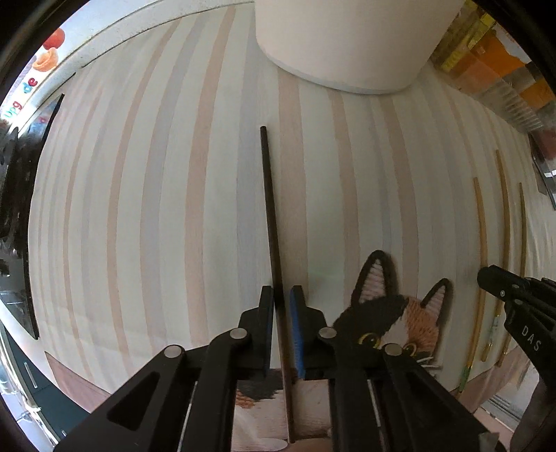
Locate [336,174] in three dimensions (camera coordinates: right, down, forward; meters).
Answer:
(0.043, -0.046, 0.152)

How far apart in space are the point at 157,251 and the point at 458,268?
26.5 centimetres

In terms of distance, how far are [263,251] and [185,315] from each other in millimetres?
80

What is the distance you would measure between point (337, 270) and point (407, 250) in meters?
0.062

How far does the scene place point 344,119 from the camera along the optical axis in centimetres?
15.4

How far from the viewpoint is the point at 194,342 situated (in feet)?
0.475

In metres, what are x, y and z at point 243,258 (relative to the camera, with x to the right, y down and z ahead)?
(-0.025, 0.016, 0.148)

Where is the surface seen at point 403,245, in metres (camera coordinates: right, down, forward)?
(0.099, 0.007, 0.149)

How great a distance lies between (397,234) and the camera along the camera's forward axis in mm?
150

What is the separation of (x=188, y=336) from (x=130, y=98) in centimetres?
25.3

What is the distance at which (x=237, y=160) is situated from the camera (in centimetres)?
15.2

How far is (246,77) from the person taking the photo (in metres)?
0.157

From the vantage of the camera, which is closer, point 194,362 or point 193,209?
point 194,362

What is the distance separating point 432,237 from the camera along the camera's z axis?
0.490 feet

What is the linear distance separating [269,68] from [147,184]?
154 millimetres

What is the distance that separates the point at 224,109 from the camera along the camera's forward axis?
0.508ft

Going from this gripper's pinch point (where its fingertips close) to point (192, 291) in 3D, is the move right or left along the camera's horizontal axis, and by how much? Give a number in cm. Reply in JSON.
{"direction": "left", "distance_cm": 6.5}

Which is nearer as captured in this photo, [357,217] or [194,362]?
[194,362]

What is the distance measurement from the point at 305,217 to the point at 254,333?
0.093m

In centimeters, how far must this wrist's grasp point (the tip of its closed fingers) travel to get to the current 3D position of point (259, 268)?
2.6

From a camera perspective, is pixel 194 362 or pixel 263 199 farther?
pixel 263 199

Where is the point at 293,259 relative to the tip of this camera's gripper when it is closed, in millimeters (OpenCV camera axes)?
(10, -19, 17)

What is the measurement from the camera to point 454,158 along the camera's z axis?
0.504 ft

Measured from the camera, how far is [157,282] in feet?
0.484

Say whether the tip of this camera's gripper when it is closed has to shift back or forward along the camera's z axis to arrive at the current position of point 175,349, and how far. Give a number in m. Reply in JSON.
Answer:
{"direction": "back", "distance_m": 0.070}
